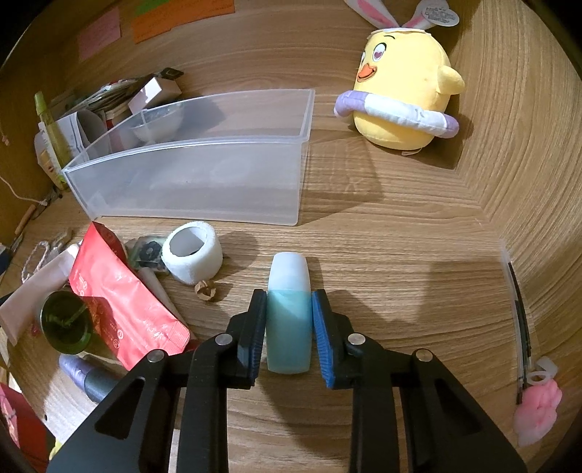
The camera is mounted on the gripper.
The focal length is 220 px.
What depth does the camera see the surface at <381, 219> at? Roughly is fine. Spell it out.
seventeen centimetres

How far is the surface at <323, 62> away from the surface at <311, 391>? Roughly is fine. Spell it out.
forty-one centimetres

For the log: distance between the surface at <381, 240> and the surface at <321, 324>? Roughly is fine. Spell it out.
ten centimetres

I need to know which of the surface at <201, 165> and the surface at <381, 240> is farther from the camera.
the surface at <381, 240>

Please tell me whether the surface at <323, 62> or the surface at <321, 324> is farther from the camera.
the surface at <323, 62>

